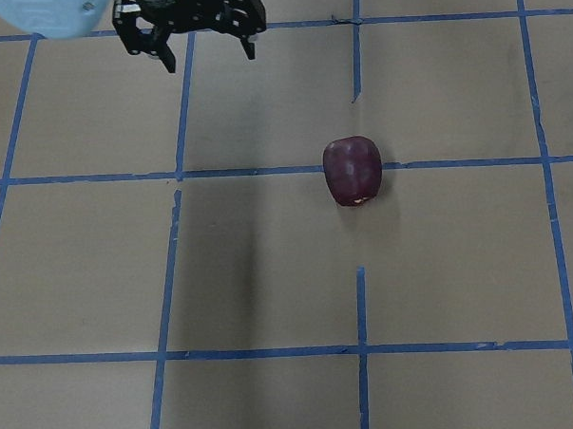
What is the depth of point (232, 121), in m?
0.93
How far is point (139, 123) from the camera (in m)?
0.94
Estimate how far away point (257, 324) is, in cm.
80.4
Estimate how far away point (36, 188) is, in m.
0.90
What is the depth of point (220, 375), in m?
0.78
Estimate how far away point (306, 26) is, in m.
0.99
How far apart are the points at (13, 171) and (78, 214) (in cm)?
12.0
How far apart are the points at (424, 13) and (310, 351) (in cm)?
51.6
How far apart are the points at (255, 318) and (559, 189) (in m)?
0.42
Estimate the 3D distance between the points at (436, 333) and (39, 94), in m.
0.65
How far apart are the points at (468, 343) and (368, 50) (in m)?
0.43
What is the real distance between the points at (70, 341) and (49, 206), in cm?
19.1
